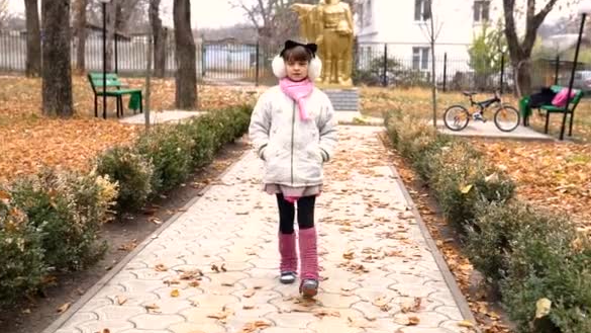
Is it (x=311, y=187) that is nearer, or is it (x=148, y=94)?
(x=311, y=187)

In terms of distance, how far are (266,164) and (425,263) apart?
1622mm

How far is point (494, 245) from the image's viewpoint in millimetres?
4467

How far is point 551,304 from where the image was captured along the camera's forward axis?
3.08 metres

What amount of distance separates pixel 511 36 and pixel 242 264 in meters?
24.1

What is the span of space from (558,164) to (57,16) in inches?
380

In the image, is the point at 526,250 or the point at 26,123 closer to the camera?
the point at 526,250

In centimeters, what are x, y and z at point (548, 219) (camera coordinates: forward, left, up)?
(427, -149, -31)

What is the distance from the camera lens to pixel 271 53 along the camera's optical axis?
34.0 metres

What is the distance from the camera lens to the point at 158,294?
14.6 ft

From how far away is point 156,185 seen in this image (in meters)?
6.76

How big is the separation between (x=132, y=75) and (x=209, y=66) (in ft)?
12.8

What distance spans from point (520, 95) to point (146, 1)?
107 feet

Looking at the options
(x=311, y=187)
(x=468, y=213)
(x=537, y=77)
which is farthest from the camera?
(x=537, y=77)

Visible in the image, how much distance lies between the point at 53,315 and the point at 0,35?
3166 cm

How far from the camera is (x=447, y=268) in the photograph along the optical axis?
5.14 meters

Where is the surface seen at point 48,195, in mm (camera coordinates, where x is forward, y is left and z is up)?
(4455, 1525, -181)

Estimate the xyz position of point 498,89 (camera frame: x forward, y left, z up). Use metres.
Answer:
(31.93, -8.96, 3.39)

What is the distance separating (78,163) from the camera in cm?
940

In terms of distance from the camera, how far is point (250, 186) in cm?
838

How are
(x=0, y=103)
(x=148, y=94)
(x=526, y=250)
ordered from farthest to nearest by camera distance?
(x=0, y=103) → (x=148, y=94) → (x=526, y=250)

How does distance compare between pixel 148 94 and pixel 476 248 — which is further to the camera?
pixel 148 94

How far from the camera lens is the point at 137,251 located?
5.43 metres
